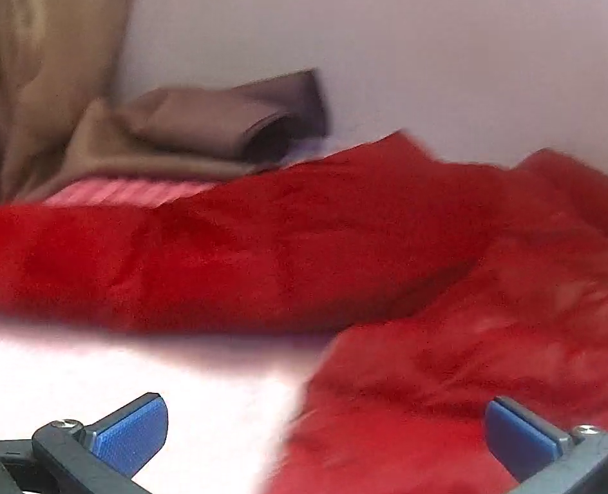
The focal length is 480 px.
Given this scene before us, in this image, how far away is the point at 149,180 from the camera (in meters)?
0.515

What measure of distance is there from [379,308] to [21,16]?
0.611 meters

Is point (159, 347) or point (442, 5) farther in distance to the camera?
point (442, 5)

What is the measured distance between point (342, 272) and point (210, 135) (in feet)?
0.981

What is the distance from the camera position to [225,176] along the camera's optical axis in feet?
1.655

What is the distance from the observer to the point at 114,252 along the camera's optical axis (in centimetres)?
32.3

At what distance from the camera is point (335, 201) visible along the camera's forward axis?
0.331 metres

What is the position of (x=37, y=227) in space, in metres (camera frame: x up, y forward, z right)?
(0.018, 0.331, -0.206)

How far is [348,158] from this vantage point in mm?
357

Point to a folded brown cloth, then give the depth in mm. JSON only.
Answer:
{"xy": [219, 125], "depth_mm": 528}

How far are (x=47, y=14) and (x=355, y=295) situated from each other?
1.962ft

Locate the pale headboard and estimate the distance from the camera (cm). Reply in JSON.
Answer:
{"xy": [464, 48], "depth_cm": 51.7}

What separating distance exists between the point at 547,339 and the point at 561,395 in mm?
44

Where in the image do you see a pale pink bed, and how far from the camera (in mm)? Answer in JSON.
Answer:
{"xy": [77, 370], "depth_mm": 259}

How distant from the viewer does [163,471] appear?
0.205 metres

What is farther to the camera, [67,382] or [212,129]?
[212,129]

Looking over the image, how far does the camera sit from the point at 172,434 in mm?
225

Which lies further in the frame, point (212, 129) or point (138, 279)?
point (212, 129)

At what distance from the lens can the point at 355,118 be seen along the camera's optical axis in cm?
60.5

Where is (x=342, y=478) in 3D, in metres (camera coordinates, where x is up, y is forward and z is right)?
(-0.093, 0.177, 0.015)

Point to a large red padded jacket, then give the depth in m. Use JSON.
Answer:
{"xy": [496, 293], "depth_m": 0.289}
